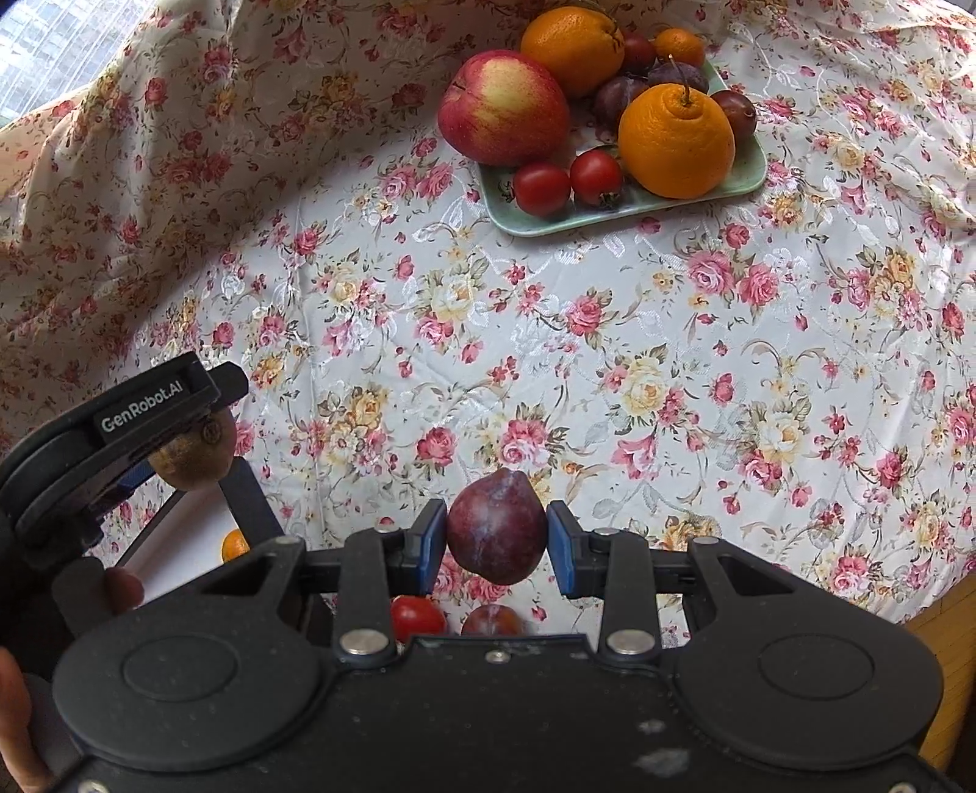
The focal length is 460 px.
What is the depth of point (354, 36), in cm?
20.7
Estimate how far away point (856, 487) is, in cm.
20.4
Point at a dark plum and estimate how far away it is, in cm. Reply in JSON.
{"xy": [498, 534], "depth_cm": 11.3}
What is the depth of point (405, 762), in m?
0.04
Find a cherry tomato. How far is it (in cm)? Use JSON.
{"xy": [416, 617], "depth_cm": 23.5}
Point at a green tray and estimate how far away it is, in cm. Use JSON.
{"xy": [617, 211], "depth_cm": 24.3}
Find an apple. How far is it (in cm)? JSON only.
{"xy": [504, 107], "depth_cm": 19.9}
